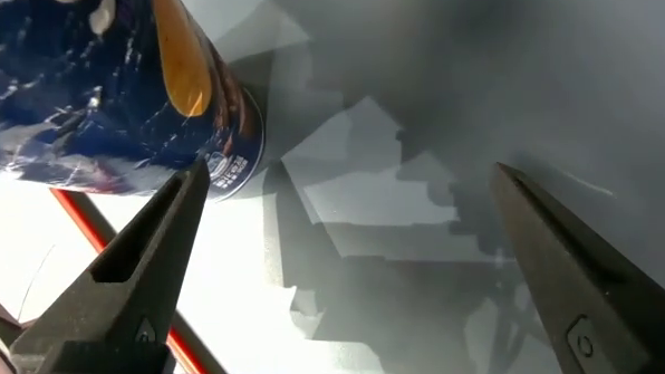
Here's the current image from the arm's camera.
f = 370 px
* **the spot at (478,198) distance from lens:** 18.5 cm
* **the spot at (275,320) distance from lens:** 17.8 cm
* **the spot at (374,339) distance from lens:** 17.5 cm
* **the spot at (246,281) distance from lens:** 18.1 cm
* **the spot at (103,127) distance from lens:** 7.8 cm
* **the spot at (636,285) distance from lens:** 7.6 cm
